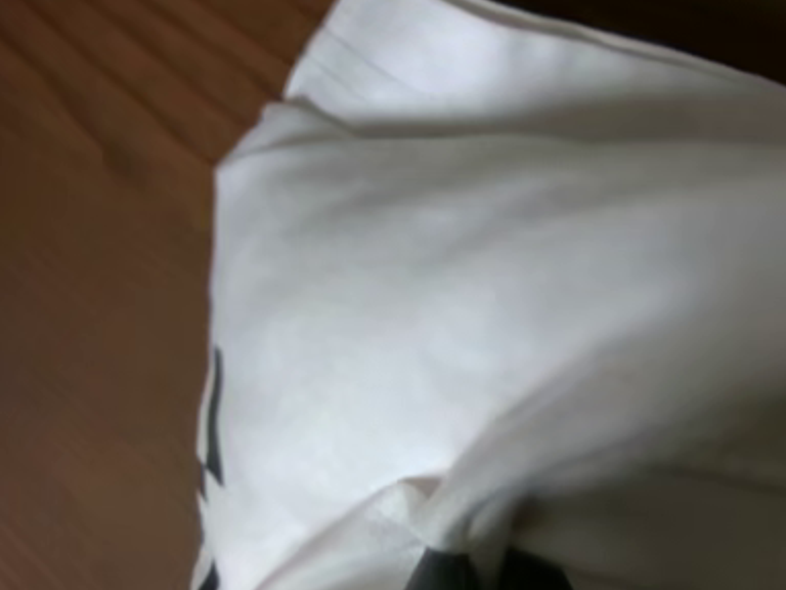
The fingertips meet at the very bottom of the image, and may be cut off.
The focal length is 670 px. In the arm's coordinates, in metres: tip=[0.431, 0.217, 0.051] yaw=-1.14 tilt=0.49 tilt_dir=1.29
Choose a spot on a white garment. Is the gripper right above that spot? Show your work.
White garment: at (639, 308)
Going straight down, the gripper lands at: (590, 452)
Gap right in the image ≈ 0.014 m
Gap up in the image ≈ 0.035 m
Image right, in the arm's axes = (cos(yaw), sin(yaw)) = (cos(-1.14), sin(-1.14)) = (0.418, -0.909)
Image up, in the arm's axes = (-sin(yaw), cos(yaw)) = (0.909, 0.418)
Move = gap right · image right + gap up · image up = 0.014 · (0.418, -0.909) + 0.035 · (0.909, 0.418) = (0.038, 0.002) m
Target = tip + move = (0.431, 0.217) + (0.038, 0.002) = (0.469, 0.219) m
Distance to move = √(0.038² + 0.002²) = 0.038 m
Lined up (within 0.02 m)? 0.038 ≥ 0.02, so no
